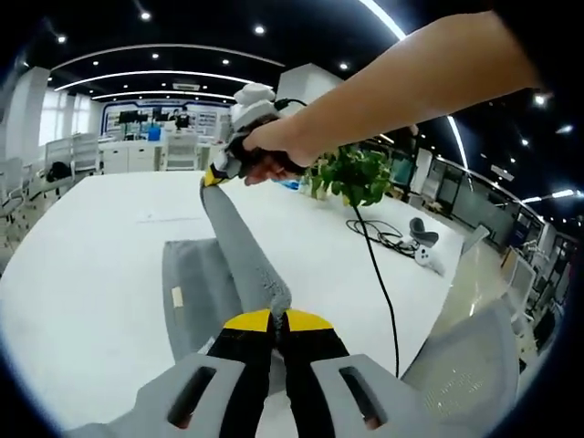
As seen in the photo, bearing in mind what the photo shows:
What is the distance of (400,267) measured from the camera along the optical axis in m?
0.49

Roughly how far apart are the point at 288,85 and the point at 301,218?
3.77 m

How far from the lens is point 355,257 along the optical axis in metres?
0.50

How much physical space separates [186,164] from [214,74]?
11.343ft

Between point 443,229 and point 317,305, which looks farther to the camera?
point 443,229

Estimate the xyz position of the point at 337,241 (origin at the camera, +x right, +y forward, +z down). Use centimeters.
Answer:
(15.6, 57.1, 5.5)

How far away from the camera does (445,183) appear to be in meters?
4.77

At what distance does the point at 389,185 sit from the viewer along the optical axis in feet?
2.44

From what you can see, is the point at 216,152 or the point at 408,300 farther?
the point at 216,152

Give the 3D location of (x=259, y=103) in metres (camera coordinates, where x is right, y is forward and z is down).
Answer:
(-0.038, 0.244, -0.175)

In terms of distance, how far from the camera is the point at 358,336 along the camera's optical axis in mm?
264

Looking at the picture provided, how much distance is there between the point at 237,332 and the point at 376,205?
1.23 metres

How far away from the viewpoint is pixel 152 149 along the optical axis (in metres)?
1.98

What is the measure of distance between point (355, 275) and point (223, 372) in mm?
426

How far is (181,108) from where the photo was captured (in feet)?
15.27

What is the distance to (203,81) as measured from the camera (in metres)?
4.54

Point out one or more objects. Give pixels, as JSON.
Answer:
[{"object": "grey towel", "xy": [239, 264]}, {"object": "white table", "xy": [82, 264]}]

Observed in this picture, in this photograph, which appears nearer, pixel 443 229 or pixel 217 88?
pixel 443 229
